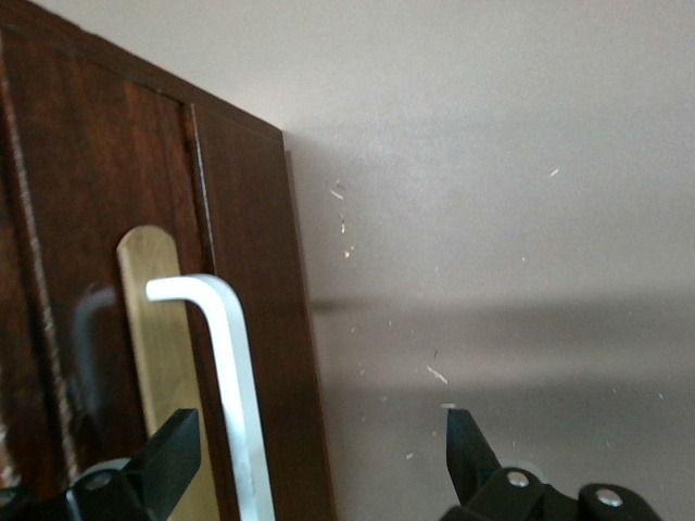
<question>Tell the distance of the fingers tips to the white U-shaped bar handle at <209, 292>. Measure in m. Answer in a sentence.</question>
<answer>The white U-shaped bar handle at <209, 292> is located 0.068 metres from the end effector's fingertips.</answer>
